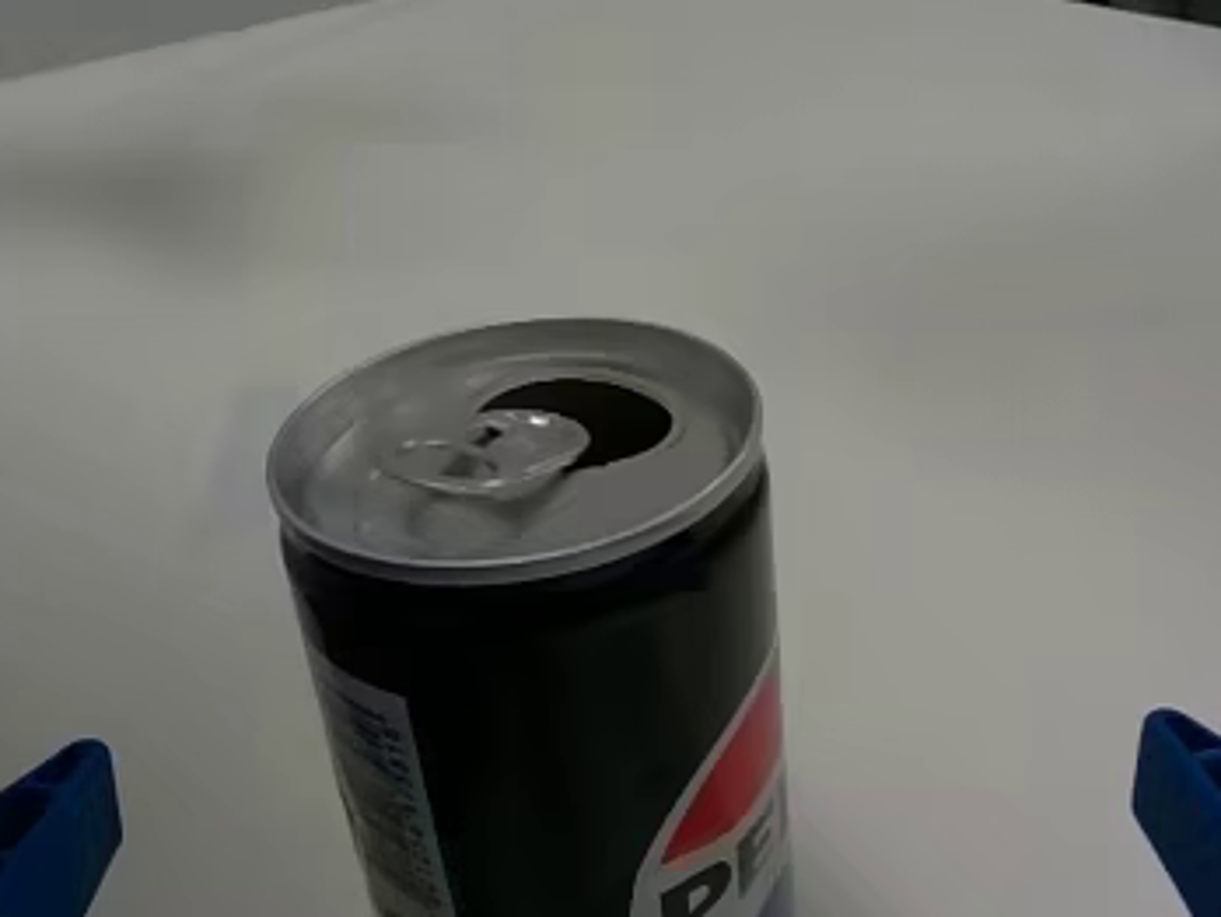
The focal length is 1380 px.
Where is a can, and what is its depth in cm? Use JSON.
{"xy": [544, 642], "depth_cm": 12.7}
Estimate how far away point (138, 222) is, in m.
0.538
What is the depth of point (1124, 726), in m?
0.241
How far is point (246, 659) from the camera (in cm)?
28.3
